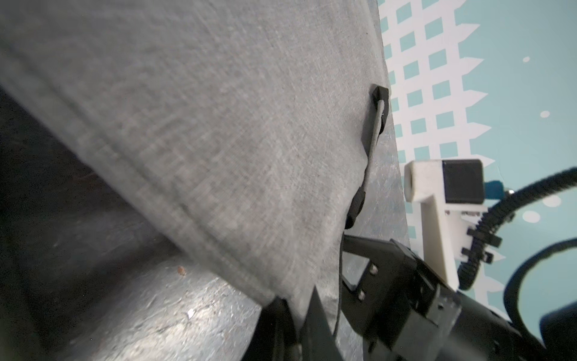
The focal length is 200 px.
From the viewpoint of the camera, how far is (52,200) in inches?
3.32

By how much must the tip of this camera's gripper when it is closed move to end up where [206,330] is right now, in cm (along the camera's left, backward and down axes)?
(5.2, -3.0, 4.0)

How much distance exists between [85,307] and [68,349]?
0.014 meters

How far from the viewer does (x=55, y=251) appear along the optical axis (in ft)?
0.274

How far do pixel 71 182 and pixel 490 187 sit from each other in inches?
10.22

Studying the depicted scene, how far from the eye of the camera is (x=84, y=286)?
0.291 ft

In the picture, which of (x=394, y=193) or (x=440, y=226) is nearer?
(x=440, y=226)

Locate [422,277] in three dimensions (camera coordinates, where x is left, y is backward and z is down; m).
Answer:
(-0.095, -0.144, 0.068)

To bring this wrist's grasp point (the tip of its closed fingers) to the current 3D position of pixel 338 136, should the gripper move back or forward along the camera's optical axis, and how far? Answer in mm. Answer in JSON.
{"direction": "forward", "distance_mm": 60}

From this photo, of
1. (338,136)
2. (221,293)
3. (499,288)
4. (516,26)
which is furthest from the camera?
(499,288)

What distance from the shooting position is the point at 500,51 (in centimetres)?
36.7

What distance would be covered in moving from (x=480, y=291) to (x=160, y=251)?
1.985ft

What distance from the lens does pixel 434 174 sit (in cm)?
15.8

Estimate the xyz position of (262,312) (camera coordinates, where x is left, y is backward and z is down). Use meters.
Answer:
(0.010, -0.072, 0.046)

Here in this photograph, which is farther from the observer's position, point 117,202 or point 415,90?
point 415,90

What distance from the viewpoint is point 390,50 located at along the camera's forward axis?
0.488 m

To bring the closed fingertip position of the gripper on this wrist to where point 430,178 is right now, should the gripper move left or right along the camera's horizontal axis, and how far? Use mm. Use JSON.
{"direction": "right", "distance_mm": 110}

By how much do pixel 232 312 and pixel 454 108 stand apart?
20.61 inches

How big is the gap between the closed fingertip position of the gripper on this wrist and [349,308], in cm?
10.1

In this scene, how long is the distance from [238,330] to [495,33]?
58.4cm

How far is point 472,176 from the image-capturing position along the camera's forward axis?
15.1cm

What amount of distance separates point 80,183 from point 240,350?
135 mm

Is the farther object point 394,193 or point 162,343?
point 394,193

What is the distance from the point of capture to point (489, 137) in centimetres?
39.0

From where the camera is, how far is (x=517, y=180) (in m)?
0.373

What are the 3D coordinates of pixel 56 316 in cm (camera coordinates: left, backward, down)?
(9.6, -8.2, 5.4)

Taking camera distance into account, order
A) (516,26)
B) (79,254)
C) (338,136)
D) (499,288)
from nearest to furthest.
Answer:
(79,254), (338,136), (516,26), (499,288)
